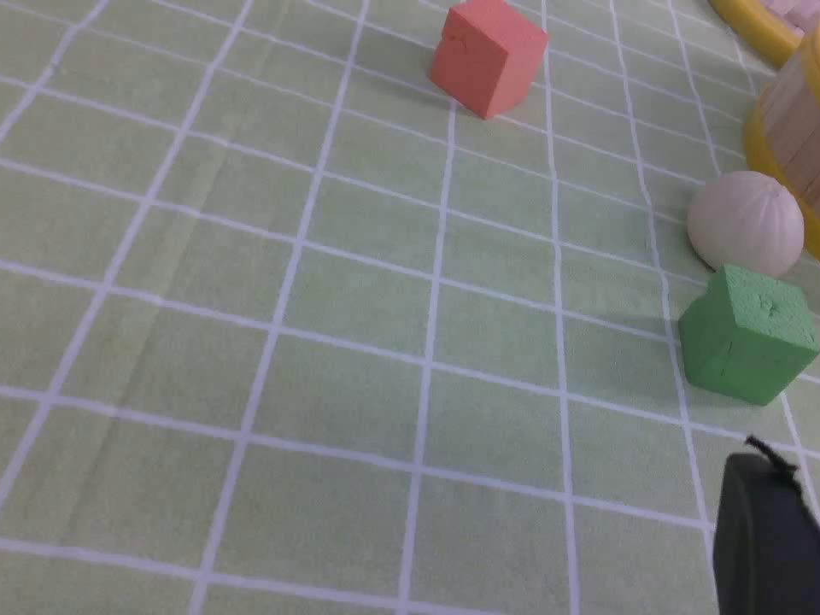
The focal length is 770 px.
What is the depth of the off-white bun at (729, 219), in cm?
32.4
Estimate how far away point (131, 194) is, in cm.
24.4
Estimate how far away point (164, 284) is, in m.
0.227
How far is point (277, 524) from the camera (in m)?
0.193
